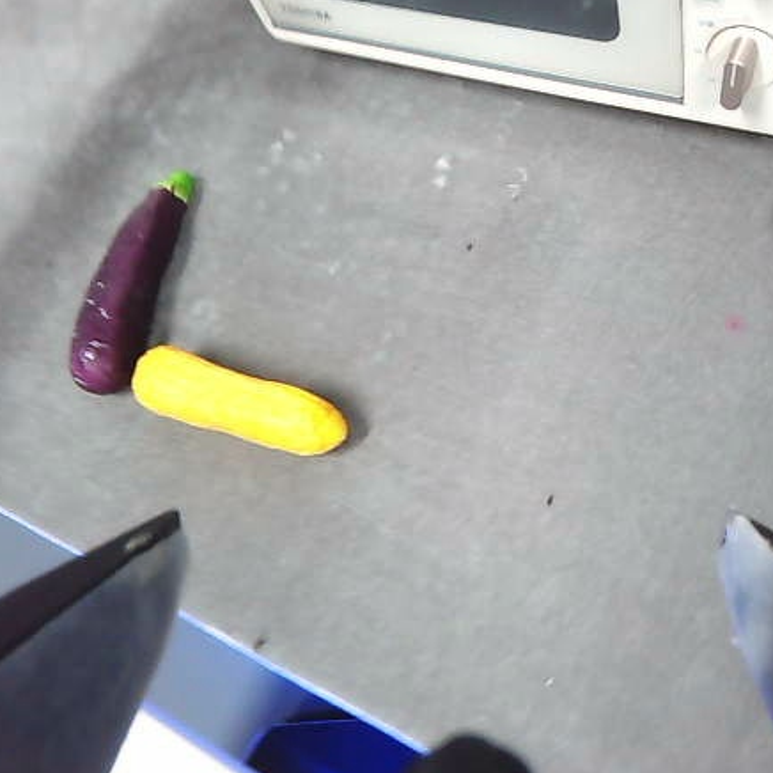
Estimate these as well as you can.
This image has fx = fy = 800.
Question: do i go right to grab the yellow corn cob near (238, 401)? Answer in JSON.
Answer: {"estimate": false}

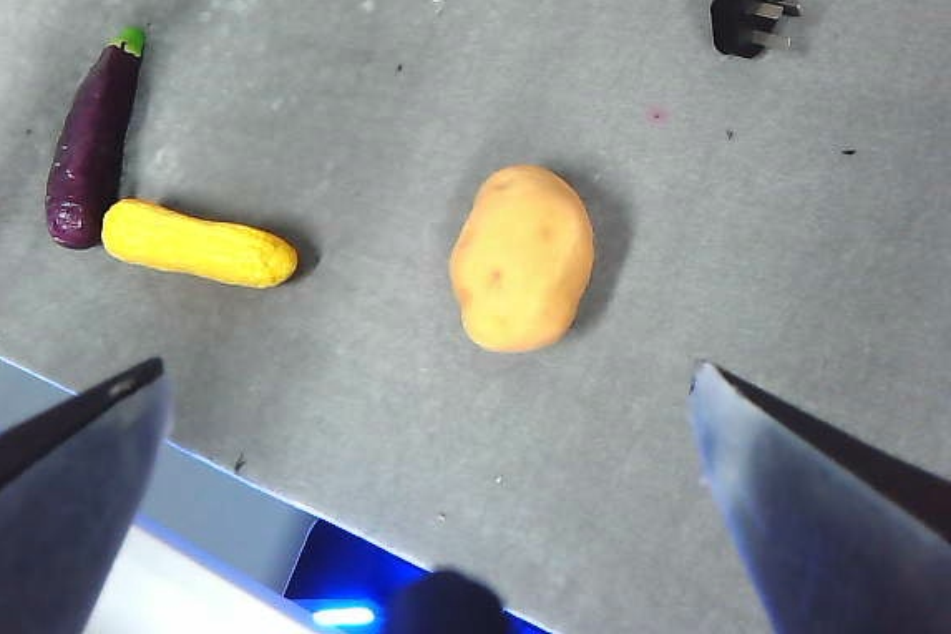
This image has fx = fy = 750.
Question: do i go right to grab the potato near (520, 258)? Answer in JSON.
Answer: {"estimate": true}

